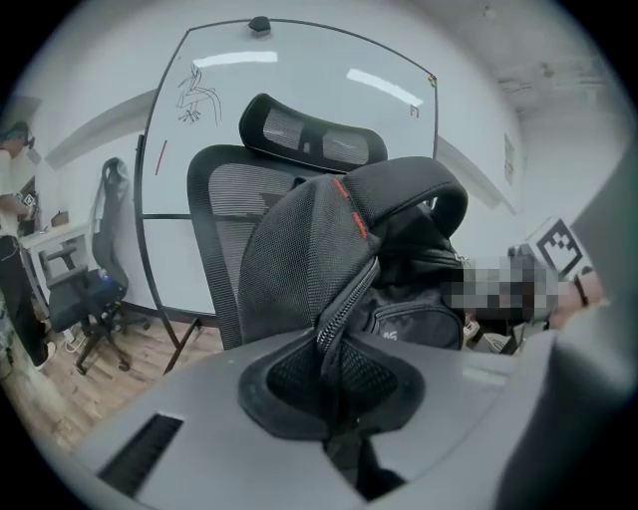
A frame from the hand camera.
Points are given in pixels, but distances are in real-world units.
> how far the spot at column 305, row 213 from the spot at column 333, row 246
1.3 inches
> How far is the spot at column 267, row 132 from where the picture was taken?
9.7 inches
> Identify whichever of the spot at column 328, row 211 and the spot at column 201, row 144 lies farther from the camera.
the spot at column 201, row 144
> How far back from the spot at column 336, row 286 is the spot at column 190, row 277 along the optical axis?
16.2 inches
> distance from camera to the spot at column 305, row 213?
4.2 inches
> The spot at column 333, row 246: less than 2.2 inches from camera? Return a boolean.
false
